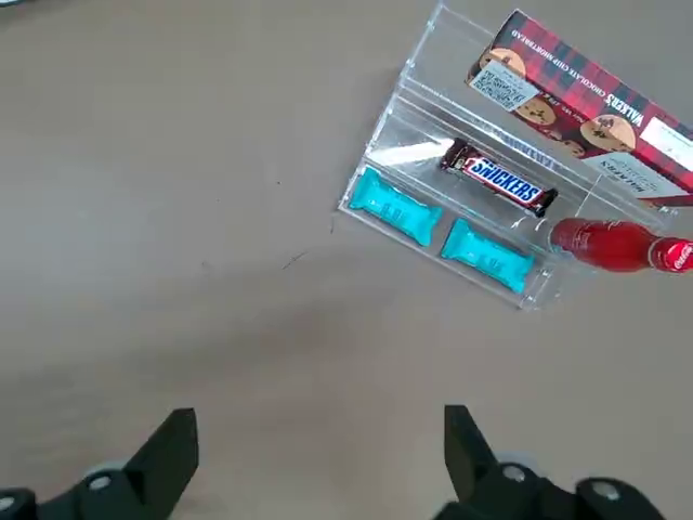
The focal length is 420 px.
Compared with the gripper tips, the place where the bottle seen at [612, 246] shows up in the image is higher.
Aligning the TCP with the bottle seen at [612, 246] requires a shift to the right.
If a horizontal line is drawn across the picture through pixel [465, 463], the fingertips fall above it.
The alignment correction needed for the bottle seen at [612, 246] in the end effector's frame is 26.2 cm to the right and 4.1 cm up.
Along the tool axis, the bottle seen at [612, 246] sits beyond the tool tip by 25.2 cm.
